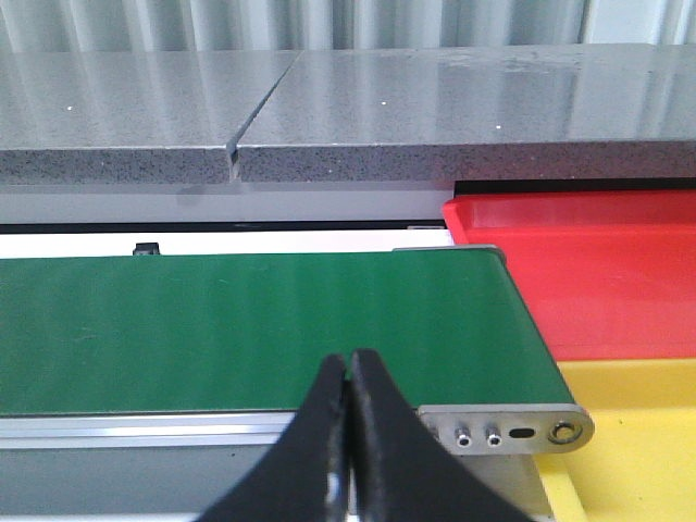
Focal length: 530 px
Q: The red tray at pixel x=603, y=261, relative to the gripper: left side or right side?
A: right
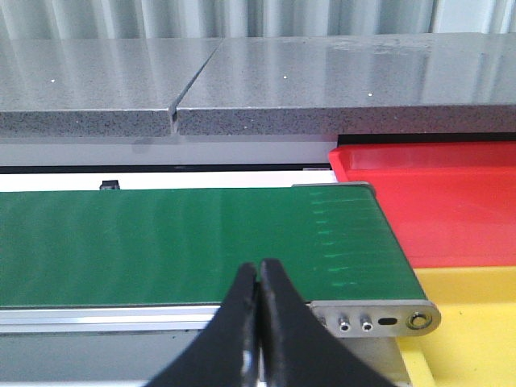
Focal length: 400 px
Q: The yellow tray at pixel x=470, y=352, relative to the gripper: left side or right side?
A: right
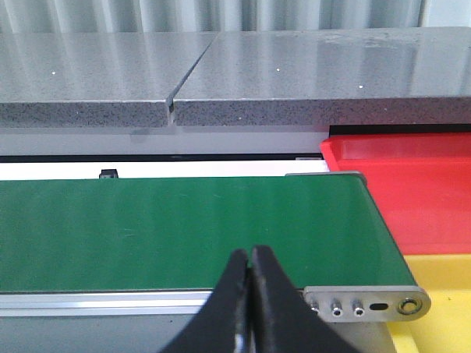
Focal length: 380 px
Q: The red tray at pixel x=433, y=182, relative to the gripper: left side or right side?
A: right
